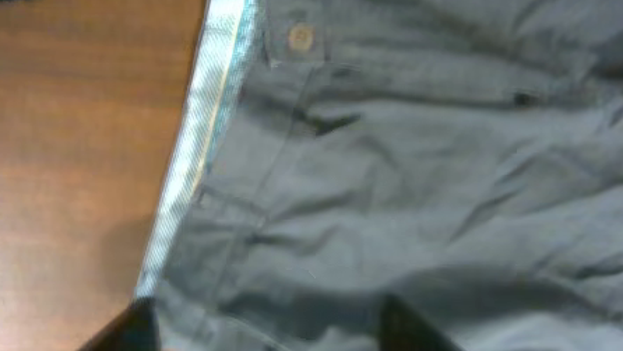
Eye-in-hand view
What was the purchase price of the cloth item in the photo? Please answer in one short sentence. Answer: The purchase price cannot be determined from the photo.
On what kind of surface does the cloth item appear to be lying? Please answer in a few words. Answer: A brown, wood-like surface
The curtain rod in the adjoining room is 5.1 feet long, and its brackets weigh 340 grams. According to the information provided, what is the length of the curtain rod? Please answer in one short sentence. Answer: The curtain rod is 5.1 feet long.
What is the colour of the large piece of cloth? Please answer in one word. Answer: Grey
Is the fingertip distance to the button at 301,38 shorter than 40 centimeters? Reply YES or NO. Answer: YES
